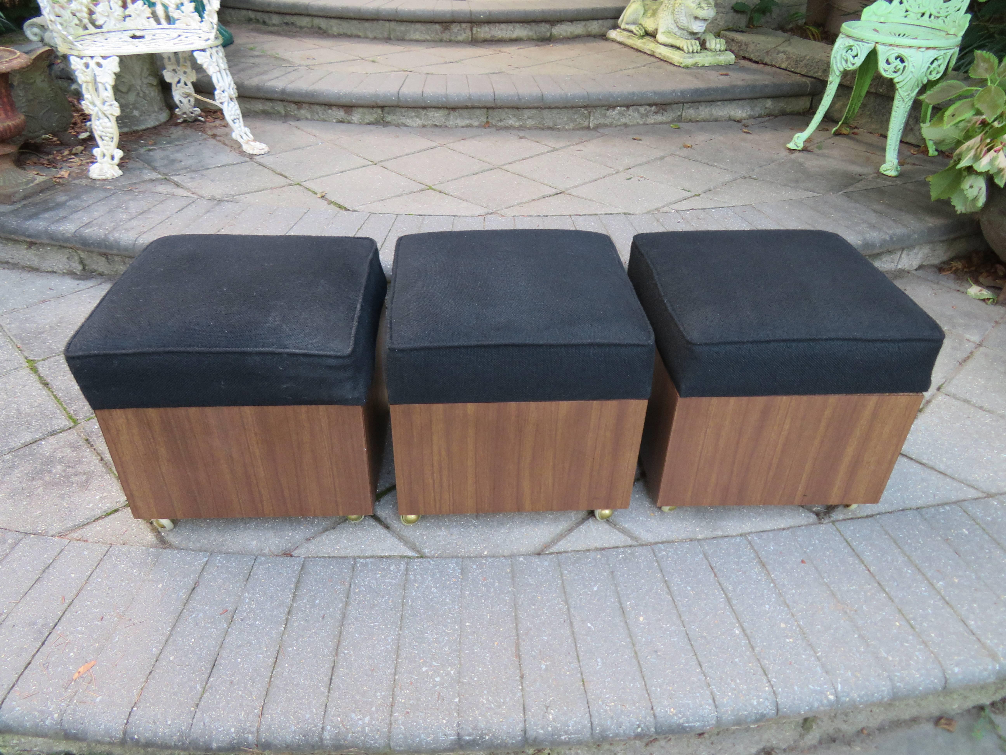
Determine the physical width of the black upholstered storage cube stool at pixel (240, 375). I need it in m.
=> 0.43 m
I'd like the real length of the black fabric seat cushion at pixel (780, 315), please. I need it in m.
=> 0.49 m
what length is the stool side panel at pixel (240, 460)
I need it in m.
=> 0.41 m
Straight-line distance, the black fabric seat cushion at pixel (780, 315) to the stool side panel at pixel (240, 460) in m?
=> 0.87 m
